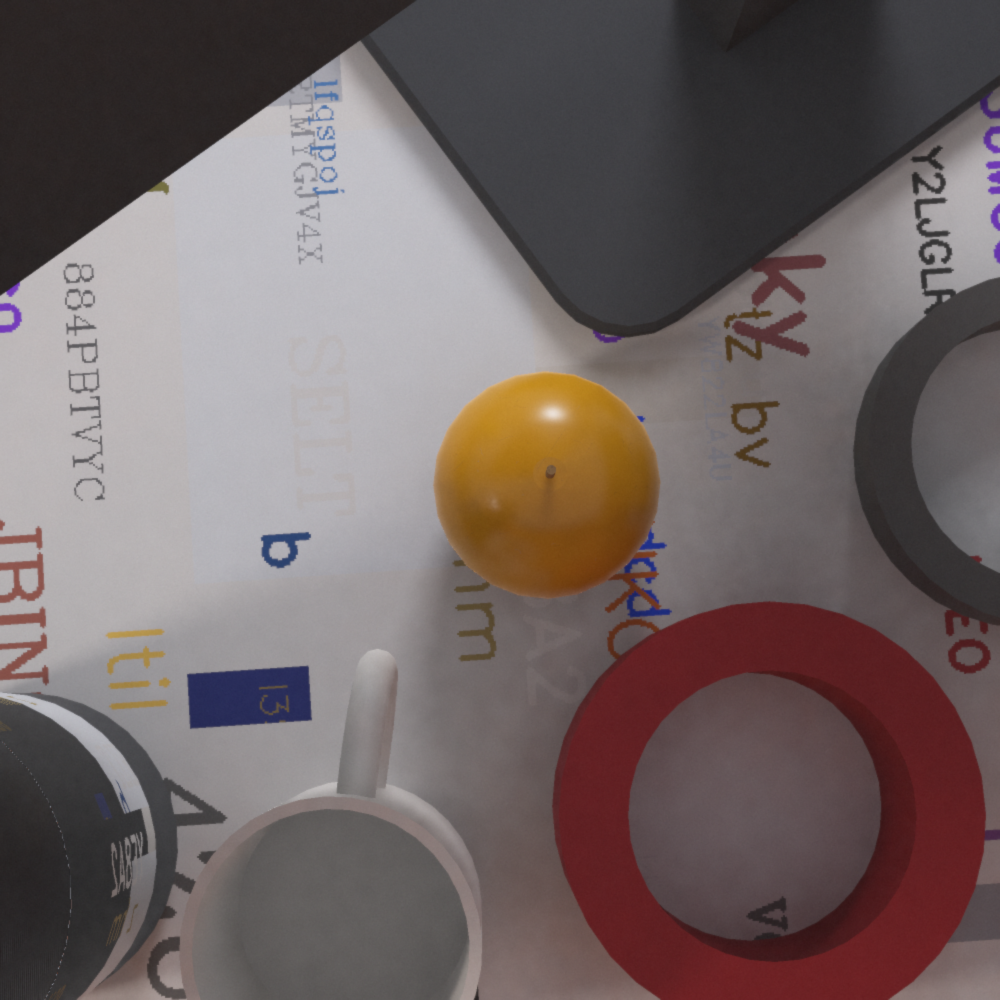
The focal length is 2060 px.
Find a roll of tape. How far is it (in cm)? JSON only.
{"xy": [903, 863], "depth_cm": 54.9}
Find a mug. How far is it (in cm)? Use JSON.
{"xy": [340, 886], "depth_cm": 58.4}
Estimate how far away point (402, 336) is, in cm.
60.3
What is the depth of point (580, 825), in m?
0.54
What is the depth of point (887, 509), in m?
0.58
